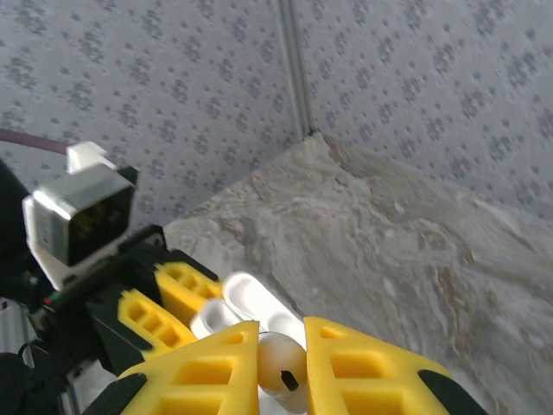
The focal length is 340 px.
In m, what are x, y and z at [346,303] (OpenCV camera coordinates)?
(0.104, 0.145, 0.512)

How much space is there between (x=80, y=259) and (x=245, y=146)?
0.715m

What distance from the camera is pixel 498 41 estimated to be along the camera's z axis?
1.558 feet

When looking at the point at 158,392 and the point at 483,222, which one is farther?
the point at 483,222

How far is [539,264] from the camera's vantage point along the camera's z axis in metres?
0.492

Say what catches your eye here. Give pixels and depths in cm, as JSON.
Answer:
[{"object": "earbud", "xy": [281, 361], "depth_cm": 8.5}]

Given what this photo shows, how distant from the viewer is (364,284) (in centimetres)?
52.9

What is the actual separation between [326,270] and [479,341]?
9.22 inches

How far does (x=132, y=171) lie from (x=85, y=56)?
0.512 meters

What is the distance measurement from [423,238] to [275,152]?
0.488 metres

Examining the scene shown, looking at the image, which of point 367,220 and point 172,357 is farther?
point 367,220

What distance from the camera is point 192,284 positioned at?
209mm

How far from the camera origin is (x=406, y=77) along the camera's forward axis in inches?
24.50

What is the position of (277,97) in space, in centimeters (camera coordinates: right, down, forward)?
(0.0, -28.2, 86.1)

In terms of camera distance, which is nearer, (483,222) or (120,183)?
(120,183)

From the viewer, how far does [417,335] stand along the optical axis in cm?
45.5

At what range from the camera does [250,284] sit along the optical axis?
0.185 meters

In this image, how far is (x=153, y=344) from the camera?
170 millimetres
